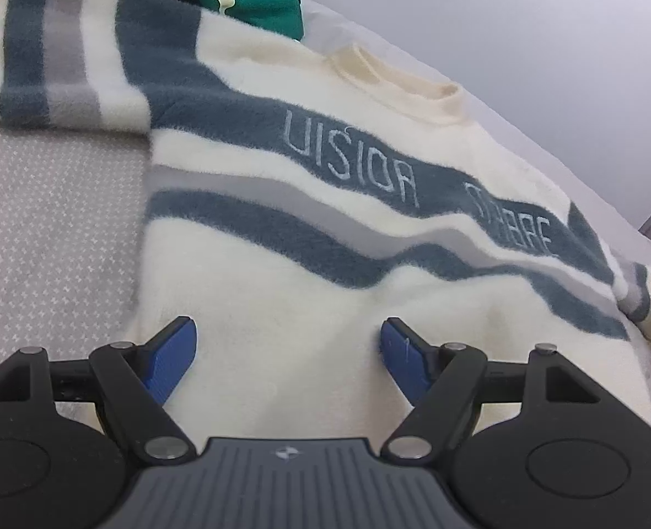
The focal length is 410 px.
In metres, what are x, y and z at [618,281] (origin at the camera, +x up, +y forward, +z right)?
(-0.030, 0.422, 0.370)

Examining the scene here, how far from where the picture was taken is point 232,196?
0.750 ft

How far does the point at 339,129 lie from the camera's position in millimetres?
349

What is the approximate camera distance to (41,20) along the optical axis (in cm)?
22.1

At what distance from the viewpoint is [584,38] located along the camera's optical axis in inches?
49.78

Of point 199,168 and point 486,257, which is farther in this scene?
point 486,257

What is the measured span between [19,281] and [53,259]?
0.075 ft

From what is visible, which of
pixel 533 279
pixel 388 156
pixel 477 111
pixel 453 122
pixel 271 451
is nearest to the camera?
pixel 271 451

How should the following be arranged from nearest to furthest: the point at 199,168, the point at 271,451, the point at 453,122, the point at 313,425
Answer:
the point at 271,451
the point at 313,425
the point at 199,168
the point at 453,122

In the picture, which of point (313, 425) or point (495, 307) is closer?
point (313, 425)

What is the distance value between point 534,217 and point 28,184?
47.5 centimetres

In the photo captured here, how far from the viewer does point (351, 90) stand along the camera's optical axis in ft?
1.438

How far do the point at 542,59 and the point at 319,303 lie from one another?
1.717 metres

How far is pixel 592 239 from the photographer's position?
48.1cm

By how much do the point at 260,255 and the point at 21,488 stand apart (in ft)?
0.567

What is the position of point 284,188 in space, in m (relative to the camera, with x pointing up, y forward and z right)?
(0.048, 0.257, -0.026)

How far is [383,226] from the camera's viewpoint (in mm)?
290

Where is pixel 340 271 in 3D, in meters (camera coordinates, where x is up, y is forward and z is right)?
(-0.004, 0.236, 0.009)

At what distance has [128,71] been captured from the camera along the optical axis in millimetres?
265

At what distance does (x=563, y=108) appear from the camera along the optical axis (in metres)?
1.467

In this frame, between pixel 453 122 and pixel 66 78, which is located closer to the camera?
pixel 66 78

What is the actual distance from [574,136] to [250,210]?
179.9 centimetres

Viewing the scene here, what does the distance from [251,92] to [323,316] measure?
8.54 inches
